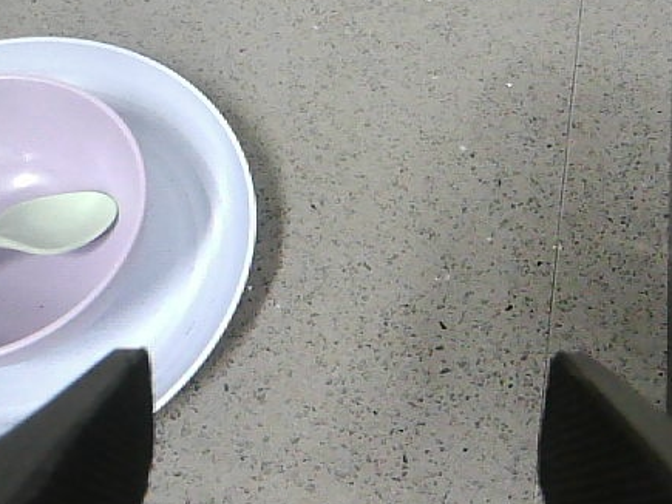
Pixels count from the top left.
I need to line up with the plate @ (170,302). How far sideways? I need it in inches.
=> 3.2in left
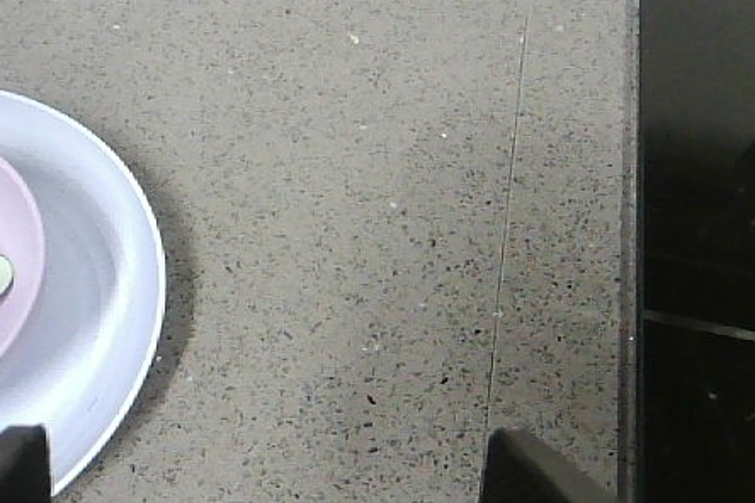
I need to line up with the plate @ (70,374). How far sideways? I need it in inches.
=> 3.2in left
